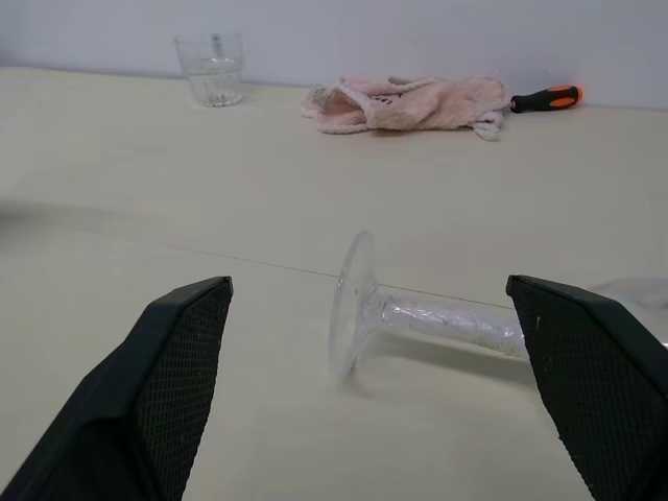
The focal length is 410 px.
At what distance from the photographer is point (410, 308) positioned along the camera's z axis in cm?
22.0

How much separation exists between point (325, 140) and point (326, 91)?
0.06 metres

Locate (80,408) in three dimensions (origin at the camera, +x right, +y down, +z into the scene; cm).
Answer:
(-3.4, 2.2, 5.6)

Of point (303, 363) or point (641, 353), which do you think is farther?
point (303, 363)

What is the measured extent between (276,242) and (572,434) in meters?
0.24

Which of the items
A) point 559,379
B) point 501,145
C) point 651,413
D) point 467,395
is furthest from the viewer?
point 501,145

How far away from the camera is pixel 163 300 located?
0.08 m

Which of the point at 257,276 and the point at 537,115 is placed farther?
the point at 537,115

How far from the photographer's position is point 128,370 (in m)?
0.06

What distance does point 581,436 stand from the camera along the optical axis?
0.238 feet

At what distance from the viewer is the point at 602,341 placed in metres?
0.07

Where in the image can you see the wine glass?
(418,314)

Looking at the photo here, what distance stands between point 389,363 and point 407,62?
447mm

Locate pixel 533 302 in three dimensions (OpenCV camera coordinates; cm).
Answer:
(4.6, 1.1, 9.0)

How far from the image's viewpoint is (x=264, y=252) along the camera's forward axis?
0.28 metres

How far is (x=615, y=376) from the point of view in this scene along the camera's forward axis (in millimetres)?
65

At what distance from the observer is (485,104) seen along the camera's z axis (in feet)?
1.46

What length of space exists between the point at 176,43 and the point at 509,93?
41.4 centimetres
